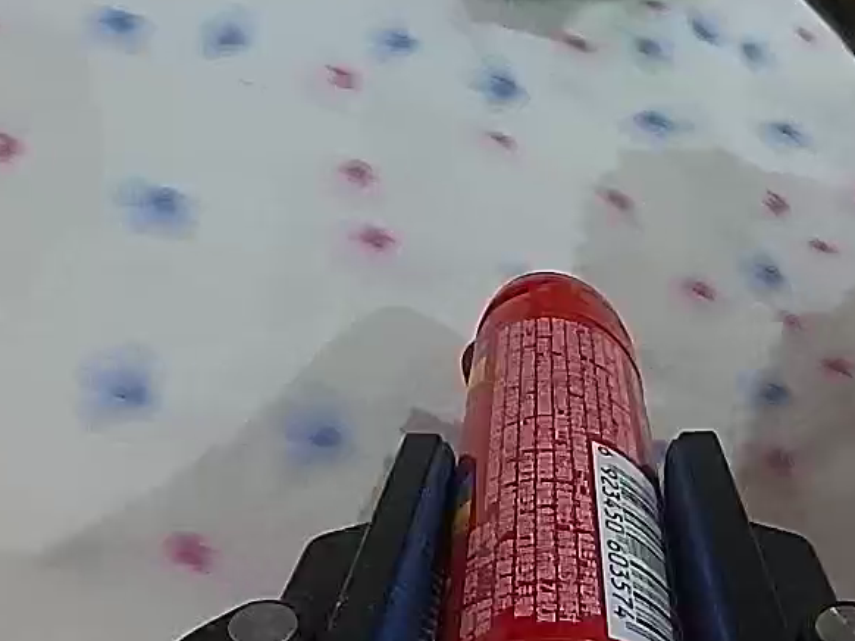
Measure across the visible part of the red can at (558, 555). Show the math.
Actual size ≈ 2.3 cm
Edges: (448, 575), (661, 538)
Size in the image = √((661 − 448)² + (575 − 538)²) = 216 px
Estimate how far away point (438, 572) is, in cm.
9.7
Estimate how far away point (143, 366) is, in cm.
15.5
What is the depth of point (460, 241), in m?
0.196
